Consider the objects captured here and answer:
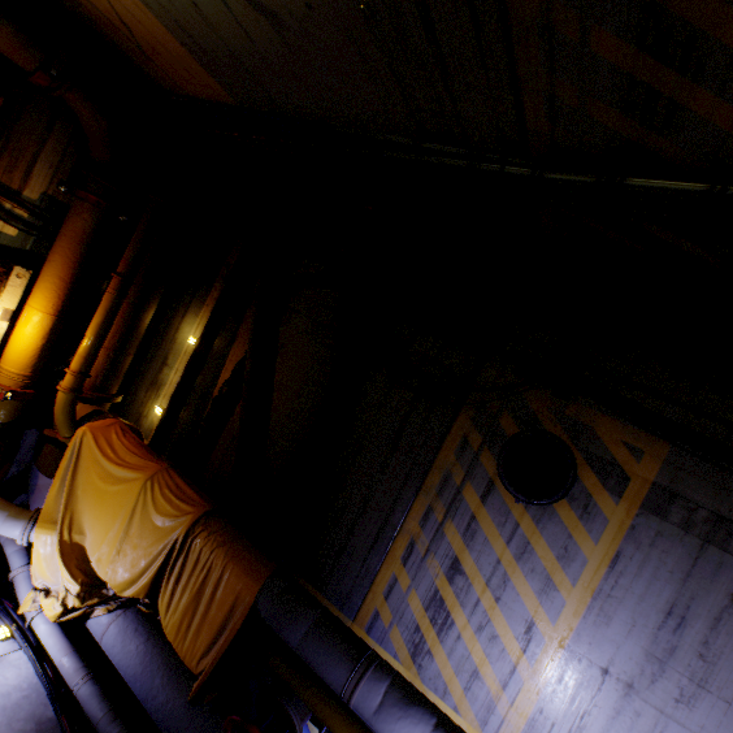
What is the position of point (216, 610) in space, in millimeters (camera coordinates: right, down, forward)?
(-1668, 2736, 4635)

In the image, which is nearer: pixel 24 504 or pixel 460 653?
pixel 460 653

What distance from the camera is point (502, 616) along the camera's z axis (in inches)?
175

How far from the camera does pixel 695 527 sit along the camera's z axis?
3872 millimetres

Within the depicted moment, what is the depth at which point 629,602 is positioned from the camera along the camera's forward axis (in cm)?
398

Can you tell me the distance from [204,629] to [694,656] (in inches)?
196

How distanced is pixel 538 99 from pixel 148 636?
687 cm

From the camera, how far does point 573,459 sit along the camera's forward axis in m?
4.42

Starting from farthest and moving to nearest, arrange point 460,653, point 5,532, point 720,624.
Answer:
point 5,532 → point 460,653 → point 720,624

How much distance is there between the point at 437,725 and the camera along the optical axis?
356 centimetres

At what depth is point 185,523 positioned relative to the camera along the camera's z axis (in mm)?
5035

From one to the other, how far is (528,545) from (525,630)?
2.88ft

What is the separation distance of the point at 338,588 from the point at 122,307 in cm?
524

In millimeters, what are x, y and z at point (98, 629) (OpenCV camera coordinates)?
(-3396, 3357, 5306)

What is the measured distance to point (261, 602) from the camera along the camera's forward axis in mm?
4412

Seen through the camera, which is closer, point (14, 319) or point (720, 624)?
point (720, 624)

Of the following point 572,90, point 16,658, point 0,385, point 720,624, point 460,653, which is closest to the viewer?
point 572,90

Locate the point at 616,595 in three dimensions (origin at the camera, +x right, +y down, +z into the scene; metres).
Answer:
(2.51, 2.31, 4.04)

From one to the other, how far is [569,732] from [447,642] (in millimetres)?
1364

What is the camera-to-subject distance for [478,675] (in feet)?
14.6

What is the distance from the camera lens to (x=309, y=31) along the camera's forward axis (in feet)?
11.1

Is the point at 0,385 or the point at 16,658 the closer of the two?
the point at 16,658

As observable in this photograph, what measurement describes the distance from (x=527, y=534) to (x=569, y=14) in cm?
443
